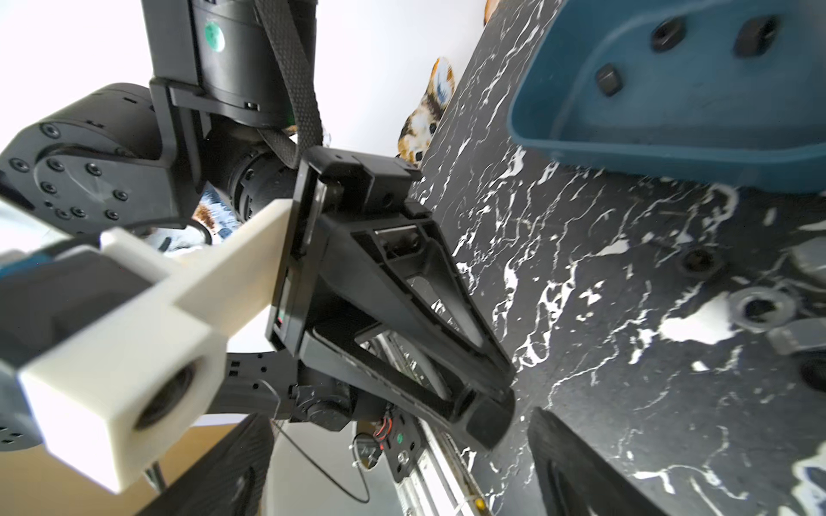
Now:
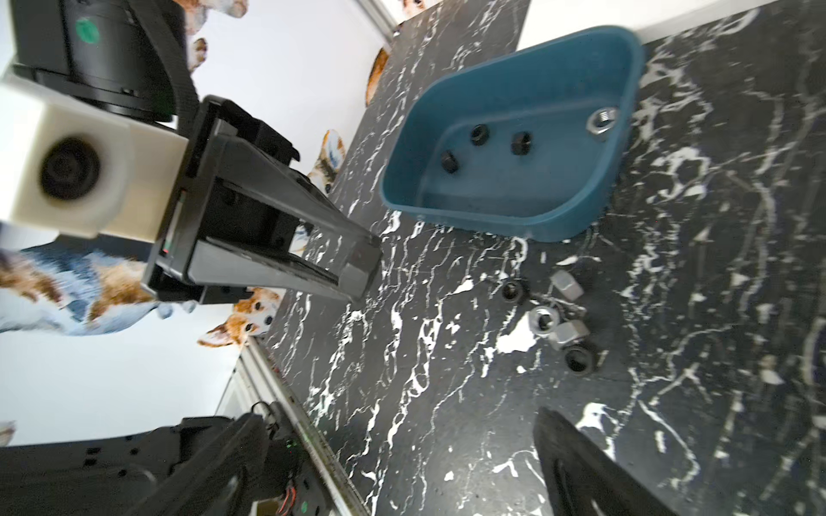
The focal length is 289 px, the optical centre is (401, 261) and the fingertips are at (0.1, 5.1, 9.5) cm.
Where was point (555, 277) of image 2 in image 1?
[802, 248]
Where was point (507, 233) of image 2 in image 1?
[702, 178]
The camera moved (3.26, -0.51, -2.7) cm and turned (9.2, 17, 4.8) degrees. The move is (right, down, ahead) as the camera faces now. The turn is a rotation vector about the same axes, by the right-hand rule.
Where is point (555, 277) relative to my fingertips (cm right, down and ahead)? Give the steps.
In image 1: (802, 248)
Lens distortion: small
Corrected for the turn = (802, 248) rotated by (-9.2, -17, -4.8) degrees = (620, 270)
Shift in x = 620 − 555 = 65 px
Pixels from centre = 620 − 401 = 219 px
Depth = (focal length × move right − pixels from centre × move ahead) / shift = (289 × 3.26 − 219 × (-2.7)) / 65 = (942.14 − (-591.3)) / 65 = 1533.44 / 65 = 23.6 cm
Right of the camera = (x − centre x) × depth / focal length = (555 − 401) × 23.6 / 289 = 12.6 cm
Down from the camera = (y − centre y) × depth / focal length = (277 − 261) × 23.6 / 289 = 1.3 cm
From the fingertips = (right, down, depth) − fingertips = (12.6, 1.3, 23.6) − (0.1, 5.1, 9.5) = (12.5, -3.8, 14.1) cm
Between the fingers? no
